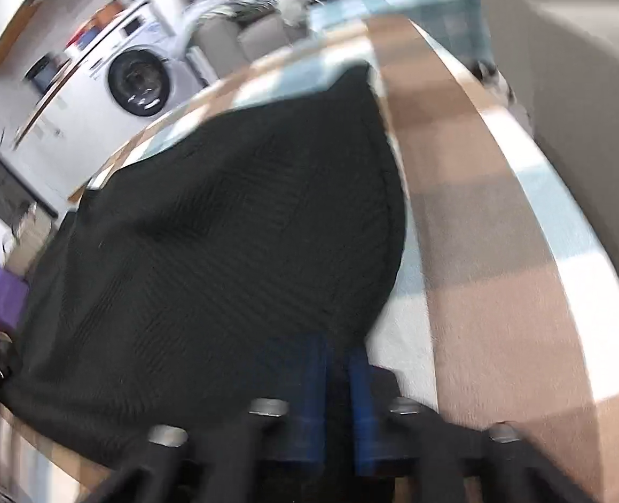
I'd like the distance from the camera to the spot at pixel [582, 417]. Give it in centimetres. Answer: The spot at pixel [582, 417] sits about 8.6 cm away.
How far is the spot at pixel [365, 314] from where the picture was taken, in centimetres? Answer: It's roughly 15.7 cm from the lens.
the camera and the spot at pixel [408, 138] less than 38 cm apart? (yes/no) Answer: yes
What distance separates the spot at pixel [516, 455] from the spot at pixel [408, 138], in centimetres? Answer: Roughly 23.0 cm.
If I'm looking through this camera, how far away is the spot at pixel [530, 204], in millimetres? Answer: It's 155 mm away.
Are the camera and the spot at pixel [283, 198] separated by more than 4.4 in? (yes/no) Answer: yes
